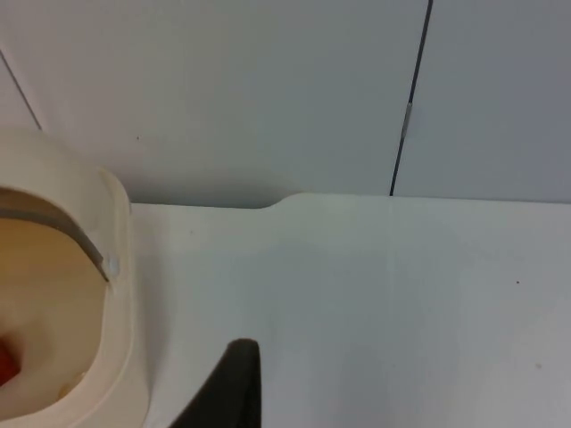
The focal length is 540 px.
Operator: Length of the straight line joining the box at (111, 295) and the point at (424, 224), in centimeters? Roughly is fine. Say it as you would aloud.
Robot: Thirty-seven centimetres
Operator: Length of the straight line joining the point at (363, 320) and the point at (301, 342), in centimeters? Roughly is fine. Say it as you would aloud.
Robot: Seven centimetres
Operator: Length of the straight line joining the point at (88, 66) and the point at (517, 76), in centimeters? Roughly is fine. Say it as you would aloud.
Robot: Forty-one centimetres
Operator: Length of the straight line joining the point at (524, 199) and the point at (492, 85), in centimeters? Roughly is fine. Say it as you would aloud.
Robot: Nineteen centimetres
